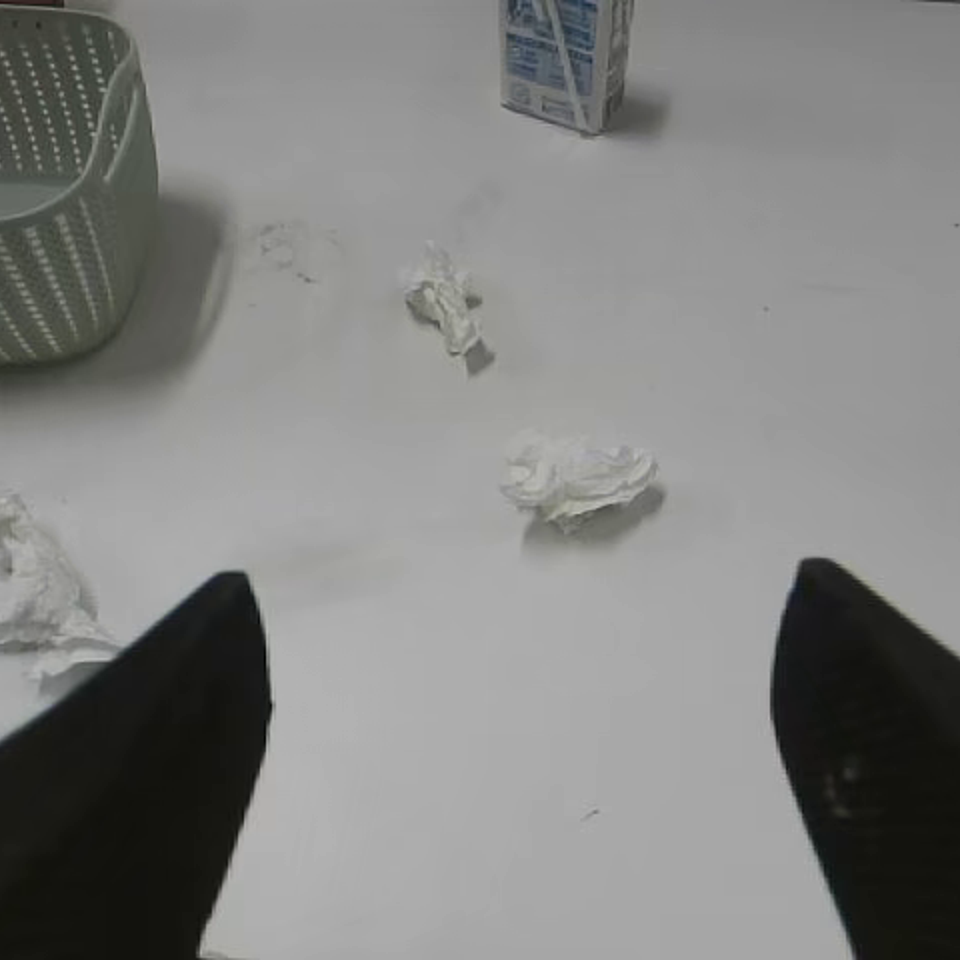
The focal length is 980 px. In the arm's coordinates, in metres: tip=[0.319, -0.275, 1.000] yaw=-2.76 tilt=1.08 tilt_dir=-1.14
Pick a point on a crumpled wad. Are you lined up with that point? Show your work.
Crumpled wad: pixel (577, 479)
Going straight down, the gripper lands: below the picture
Error right in the picture: about 0.006 m
Error up in the picture: about 0.161 m
Picture right, in the arm's axes = (cos(yaw), sin(yaw)) = (cos(-2.76), sin(-2.76)) = (-0.928, -0.372)
Picture up, in the arm's axes = (-sin(yaw), cos(yaw)) = (0.372, -0.928)
Move = error right * picture right + error up * picture up = 0.006 * (-0.928, -0.372) + 0.161 * (0.372, -0.928) = (0.054, -0.152) m
Goal = tip + move = (0.319, -0.275) + (0.054, -0.152) = (0.373, -0.427) m
Length of the move = sqrt(0.054^2 + (-0.152)^2) = 0.161 m
Lined up (within 0.02 m)? 0.161 >= 0.02, so no
